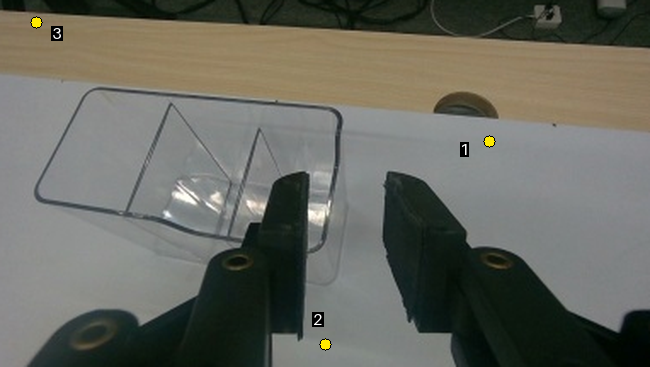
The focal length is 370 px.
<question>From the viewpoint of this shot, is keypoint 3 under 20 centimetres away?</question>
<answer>No.</answer>
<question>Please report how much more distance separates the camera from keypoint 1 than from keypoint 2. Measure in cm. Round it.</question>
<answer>Close to 4 centimetres.</answer>
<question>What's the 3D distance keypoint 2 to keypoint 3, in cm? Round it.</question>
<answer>~46 centimetres</answer>
